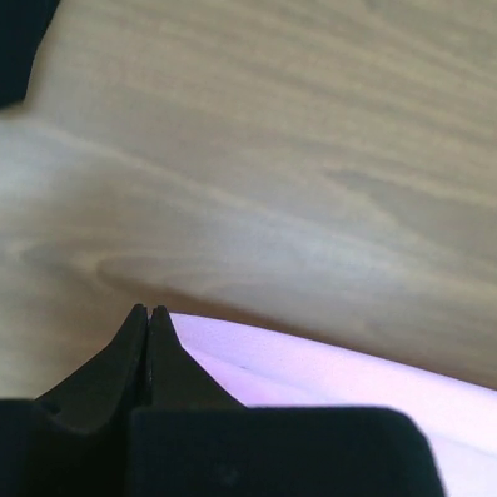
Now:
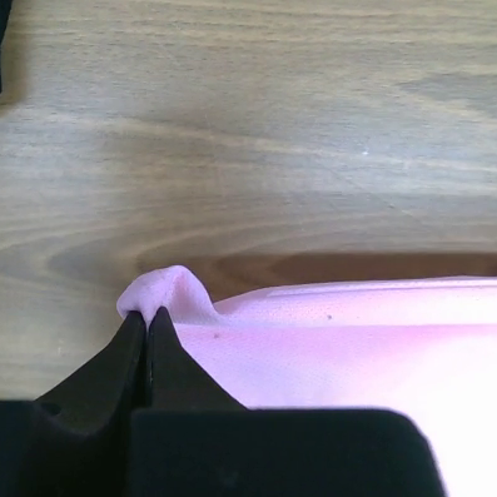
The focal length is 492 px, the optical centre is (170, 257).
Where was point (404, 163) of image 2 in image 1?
[316, 231]
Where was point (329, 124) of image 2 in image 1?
[267, 189]
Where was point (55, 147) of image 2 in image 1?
[49, 158]
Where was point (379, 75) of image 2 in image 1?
[309, 162]
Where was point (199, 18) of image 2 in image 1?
[185, 87]
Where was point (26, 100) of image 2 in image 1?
[36, 112]
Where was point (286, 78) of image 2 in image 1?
[241, 147]
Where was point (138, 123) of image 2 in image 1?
[121, 155]
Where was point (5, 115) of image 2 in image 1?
[14, 121]
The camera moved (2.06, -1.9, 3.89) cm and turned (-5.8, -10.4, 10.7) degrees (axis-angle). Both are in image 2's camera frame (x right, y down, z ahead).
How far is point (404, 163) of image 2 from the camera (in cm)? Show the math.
Same point in image 1: (316, 231)
Lens distortion: small
Without the rotation = (316, 231) rotated by (5.8, 10.4, -10.7) degrees = (409, 139)
Shift in y = 139 - 163 = -24 px
Pixels from centre = 139 - 257 = -118 px
Depth = (focal length · move down - pixels from centre · move ahead) / shift = (492 · (-1.9) - (-118) · 3.89) / (-24) = (-934.8 - (-459.02)) / (-24) = -475.78 / (-24) = 19.8 cm
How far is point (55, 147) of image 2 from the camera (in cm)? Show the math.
Same point in image 1: (49, 158)
Lens distortion: small
Without the rotation = (49, 158) rotated by (5.8, 10.4, -10.7) degrees = (118, 125)
Shift in x = 118 - 55 = 63 px
Pixels from centre = 118 - 170 = -52 px
Depth = (focal length · move right - pixels from centre · move ahead) / shift = (492 · 2.06 - (-52) · 3.89) / 63 = (1013.52 - (-202.28)) / 63 = 1215.8 / 63 = 19.3 cm
